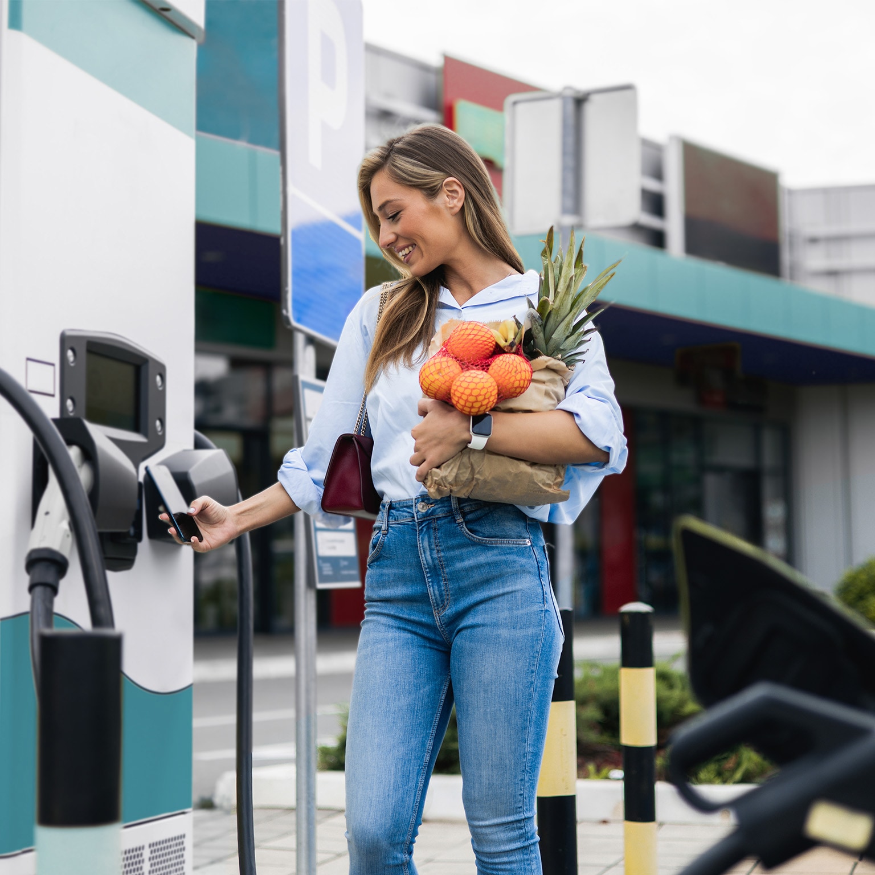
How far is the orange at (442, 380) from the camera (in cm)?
190.8
